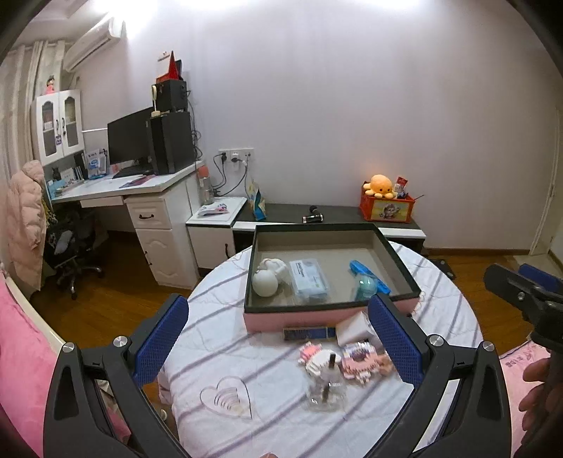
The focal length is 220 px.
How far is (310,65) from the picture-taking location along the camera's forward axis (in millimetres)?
1037

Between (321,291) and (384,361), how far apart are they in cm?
15.2

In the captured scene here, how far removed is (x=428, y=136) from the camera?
111.8 centimetres

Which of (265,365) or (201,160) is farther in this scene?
(201,160)

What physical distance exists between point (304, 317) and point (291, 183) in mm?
1233

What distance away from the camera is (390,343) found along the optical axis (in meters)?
0.077

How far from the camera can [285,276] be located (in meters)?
0.367

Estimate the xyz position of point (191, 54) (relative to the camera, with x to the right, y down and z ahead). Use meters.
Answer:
(-0.588, -1.230, 1.038)

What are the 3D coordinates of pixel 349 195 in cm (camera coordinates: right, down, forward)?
(50.7, -25.3, 142.3)

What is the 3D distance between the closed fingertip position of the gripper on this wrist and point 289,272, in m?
0.246

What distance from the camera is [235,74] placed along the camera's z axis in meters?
1.110

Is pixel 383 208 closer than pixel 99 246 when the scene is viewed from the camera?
Yes

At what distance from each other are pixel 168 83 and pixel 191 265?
45.37 inches

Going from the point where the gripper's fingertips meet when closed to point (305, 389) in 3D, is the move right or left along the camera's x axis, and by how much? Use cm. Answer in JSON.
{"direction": "right", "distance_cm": 3.7}

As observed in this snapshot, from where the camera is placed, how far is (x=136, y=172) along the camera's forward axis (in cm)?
125.2

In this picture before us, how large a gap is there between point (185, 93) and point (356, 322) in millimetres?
1487

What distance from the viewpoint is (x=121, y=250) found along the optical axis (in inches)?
67.90

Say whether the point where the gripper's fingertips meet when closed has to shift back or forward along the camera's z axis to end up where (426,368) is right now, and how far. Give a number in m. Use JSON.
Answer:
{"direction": "back", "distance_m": 0.079}

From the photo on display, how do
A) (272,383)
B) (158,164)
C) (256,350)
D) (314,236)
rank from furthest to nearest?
1. (158,164)
2. (314,236)
3. (256,350)
4. (272,383)

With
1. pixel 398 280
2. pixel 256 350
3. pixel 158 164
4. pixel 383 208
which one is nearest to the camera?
pixel 256 350

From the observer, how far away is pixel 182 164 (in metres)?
1.220

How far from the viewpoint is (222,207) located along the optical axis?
132.6 centimetres

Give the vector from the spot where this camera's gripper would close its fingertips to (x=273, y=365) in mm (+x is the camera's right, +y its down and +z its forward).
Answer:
(-3, 147, 124)

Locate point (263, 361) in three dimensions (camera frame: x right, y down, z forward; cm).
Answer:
(-1.7, 17.9, 26.0)

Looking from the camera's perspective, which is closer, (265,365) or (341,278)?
(265,365)

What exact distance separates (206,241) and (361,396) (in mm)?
1226

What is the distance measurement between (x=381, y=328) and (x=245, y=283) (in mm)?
336
